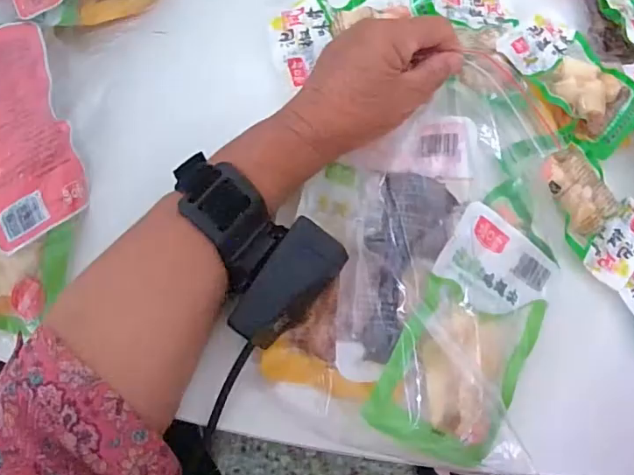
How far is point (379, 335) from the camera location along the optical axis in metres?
0.283

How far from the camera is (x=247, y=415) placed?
0.276 m

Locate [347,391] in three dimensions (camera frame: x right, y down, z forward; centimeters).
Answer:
(1.3, 7.8, 26.9)

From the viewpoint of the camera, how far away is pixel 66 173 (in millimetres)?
296

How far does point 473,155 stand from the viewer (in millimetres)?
319

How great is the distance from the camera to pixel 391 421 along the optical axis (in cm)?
26.5

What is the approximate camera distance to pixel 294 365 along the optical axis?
283 millimetres

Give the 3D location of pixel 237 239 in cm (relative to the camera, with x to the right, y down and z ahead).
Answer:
(-4.1, 0.1, 27.1)

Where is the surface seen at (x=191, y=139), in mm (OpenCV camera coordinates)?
(-77, -56, 311)

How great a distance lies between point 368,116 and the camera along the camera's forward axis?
28.9 centimetres

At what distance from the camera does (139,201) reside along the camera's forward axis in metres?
0.300

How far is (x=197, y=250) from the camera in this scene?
0.843ft
